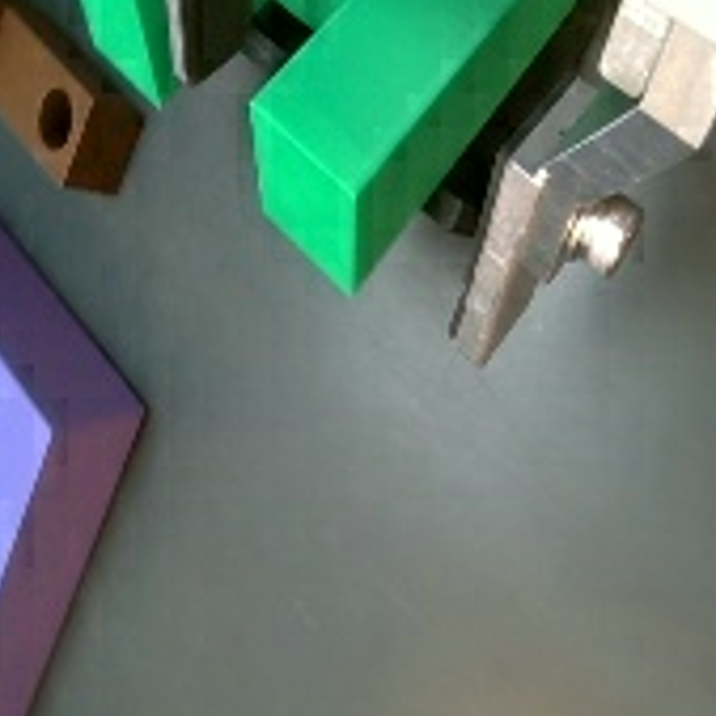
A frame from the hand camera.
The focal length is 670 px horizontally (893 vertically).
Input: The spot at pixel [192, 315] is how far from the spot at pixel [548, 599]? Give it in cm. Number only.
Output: 15.1
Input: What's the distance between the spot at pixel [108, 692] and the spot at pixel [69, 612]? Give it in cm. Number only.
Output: 3.3
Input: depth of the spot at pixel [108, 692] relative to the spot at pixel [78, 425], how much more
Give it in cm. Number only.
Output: 5.6
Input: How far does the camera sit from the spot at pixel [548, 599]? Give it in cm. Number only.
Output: 21.7
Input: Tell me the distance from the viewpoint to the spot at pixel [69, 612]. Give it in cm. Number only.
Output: 30.0
